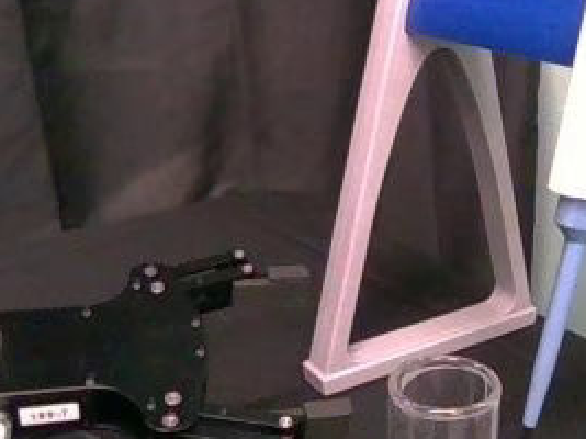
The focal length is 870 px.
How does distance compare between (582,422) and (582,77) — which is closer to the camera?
(582,77)

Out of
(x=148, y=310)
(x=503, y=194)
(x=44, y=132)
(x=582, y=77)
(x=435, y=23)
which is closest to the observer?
(x=582, y=77)

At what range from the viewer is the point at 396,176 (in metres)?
0.891

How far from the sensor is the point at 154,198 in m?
0.823

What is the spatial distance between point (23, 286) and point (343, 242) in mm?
290

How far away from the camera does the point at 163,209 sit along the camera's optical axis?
820 mm

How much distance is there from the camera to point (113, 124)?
0.780 metres

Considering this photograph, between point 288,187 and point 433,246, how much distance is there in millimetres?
179

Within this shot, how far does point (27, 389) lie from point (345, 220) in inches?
9.01

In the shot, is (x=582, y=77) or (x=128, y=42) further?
(x=128, y=42)

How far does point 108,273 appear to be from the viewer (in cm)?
68.8

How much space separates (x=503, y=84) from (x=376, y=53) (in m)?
0.421

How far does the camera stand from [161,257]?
712 mm

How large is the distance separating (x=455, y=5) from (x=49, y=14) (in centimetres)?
41.3

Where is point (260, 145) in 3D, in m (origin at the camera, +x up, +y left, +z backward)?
(0.072, 0.031, -0.848)

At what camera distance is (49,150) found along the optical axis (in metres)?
0.755

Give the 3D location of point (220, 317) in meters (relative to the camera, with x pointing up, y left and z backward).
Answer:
(-0.067, 0.049, -0.603)

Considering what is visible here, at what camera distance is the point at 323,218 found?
0.782 metres

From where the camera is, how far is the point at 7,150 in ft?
2.408

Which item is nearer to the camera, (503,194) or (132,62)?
(503,194)

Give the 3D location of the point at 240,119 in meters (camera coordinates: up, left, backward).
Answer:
(0.095, 0.049, -0.832)

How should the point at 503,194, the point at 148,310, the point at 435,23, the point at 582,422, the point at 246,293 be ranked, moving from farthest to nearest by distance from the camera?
the point at 503,194 → the point at 582,422 → the point at 435,23 → the point at 246,293 → the point at 148,310

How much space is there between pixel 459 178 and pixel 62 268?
42.1 centimetres
